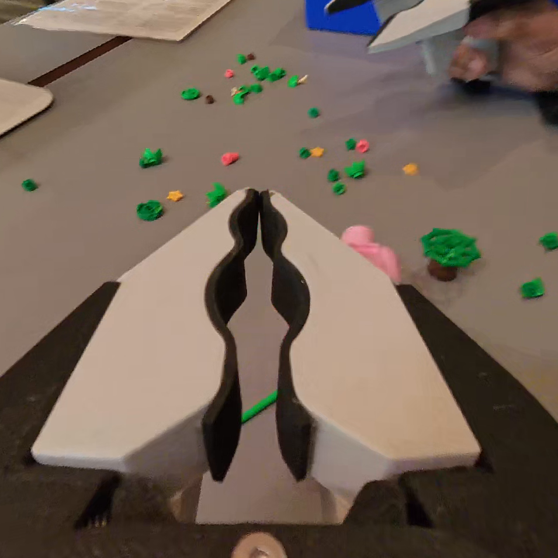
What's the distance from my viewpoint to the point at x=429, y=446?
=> Around 6.9cm
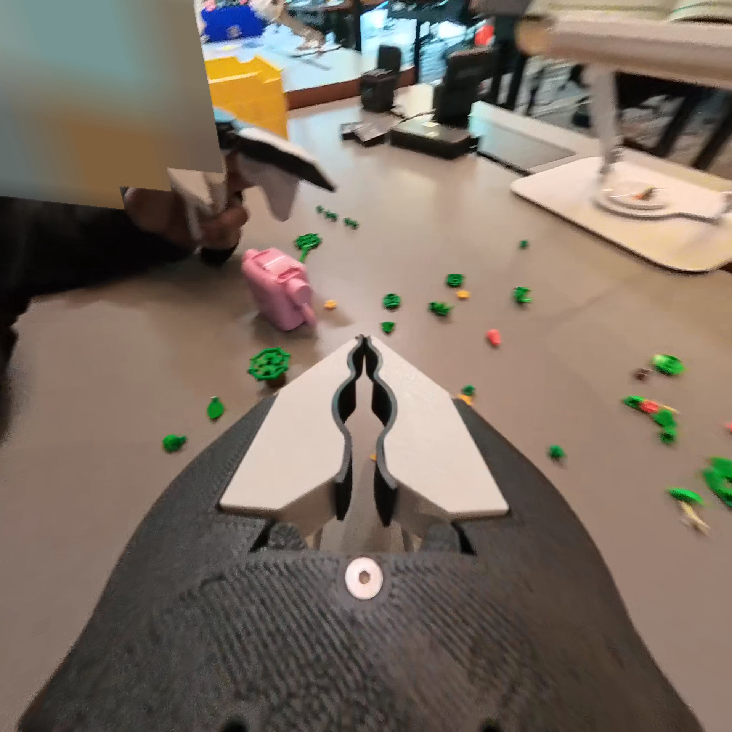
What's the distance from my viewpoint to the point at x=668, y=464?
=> Around 17.1cm
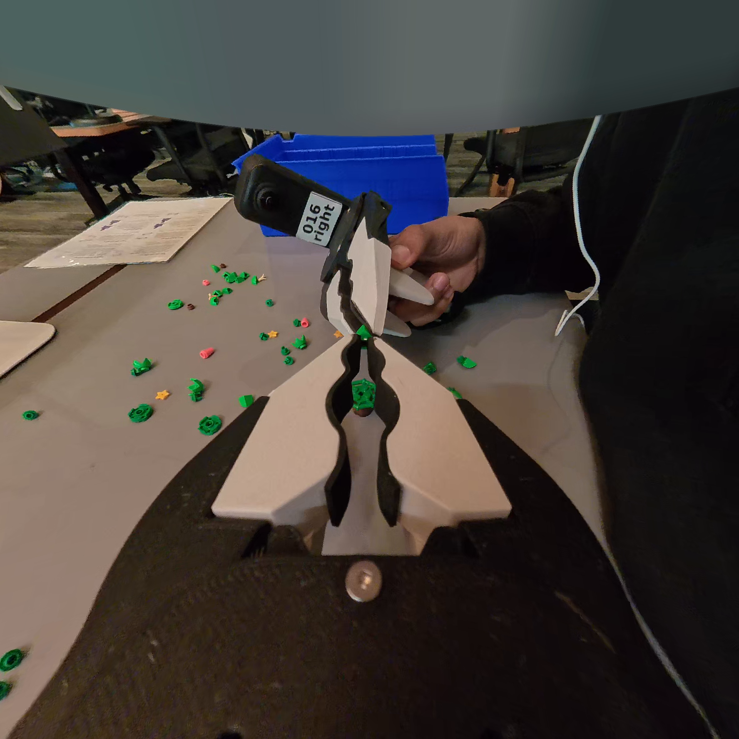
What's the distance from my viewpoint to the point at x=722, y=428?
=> Around 14.4cm
